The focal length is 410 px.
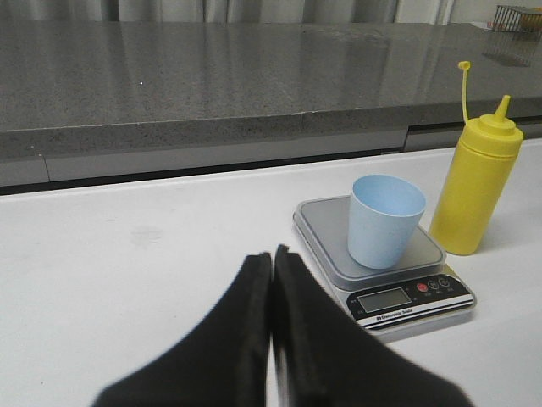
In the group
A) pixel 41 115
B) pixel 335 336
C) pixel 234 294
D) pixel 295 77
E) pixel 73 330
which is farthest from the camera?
pixel 295 77

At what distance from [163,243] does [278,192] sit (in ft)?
0.644

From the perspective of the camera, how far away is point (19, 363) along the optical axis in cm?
37.3

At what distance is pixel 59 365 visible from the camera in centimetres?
37.4

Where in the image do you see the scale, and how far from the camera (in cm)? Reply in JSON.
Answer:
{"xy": [321, 229], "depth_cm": 50.6}

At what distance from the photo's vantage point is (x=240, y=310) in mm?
88

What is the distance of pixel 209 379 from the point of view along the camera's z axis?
0.062 m

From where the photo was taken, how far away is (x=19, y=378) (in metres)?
0.361

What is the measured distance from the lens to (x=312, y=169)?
0.701 m

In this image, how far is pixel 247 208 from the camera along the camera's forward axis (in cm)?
59.5

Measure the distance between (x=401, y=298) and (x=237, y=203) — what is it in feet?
0.862

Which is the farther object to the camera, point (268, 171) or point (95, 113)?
point (268, 171)

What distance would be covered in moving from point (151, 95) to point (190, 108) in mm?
79

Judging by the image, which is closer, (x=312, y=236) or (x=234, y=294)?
(x=234, y=294)

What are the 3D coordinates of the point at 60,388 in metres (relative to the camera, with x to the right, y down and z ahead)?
(-0.180, 0.174, 0.357)

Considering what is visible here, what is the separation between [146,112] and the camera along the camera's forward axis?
2.000ft

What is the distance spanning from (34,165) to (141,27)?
594 millimetres

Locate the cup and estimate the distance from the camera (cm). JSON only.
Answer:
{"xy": [384, 219], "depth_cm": 40.0}

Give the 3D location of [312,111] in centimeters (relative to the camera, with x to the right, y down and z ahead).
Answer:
(6.6, -11.6, 66.0)
